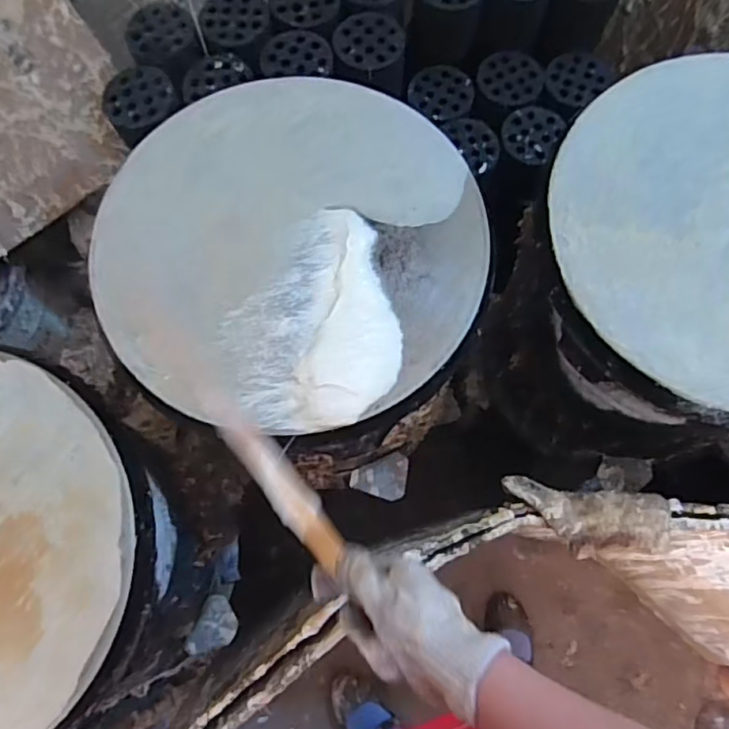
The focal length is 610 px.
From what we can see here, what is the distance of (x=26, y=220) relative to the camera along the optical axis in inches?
42.32

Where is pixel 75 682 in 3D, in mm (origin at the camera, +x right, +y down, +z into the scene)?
(-236, 261, 479)

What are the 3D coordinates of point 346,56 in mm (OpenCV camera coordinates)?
(-25, -424, 884)

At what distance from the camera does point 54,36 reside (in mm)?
962

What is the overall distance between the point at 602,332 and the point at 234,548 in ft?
2.013

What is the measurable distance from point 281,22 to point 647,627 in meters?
1.349

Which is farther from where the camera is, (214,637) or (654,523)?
(214,637)

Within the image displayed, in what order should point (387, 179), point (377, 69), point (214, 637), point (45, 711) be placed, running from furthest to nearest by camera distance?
point (377, 69) > point (214, 637) > point (387, 179) > point (45, 711)

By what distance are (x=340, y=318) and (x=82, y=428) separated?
0.830 ft

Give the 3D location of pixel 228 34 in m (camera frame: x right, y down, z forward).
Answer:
(-0.192, -0.461, 0.900)

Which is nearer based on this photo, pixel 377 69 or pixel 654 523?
pixel 654 523

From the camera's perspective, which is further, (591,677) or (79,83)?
(591,677)

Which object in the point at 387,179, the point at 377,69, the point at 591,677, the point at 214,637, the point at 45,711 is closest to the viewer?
the point at 45,711

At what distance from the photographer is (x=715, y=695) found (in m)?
1.251

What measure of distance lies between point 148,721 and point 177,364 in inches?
28.56

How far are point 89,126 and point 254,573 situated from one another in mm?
865

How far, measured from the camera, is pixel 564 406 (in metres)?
0.761

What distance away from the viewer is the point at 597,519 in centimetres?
58.7

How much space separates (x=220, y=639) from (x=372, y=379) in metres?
0.469

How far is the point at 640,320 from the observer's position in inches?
22.63

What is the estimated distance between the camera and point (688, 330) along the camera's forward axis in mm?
571

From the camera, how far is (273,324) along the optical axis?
571 mm

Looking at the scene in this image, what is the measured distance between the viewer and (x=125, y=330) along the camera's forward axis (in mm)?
575
